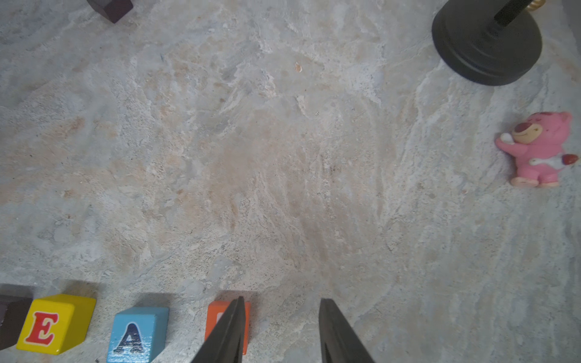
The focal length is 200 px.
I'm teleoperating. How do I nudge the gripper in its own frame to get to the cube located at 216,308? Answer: Left 0.050 m, down 0.053 m and forward 0.038 m.
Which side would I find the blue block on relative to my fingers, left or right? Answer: Left.
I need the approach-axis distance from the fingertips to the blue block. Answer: 0.025 m.
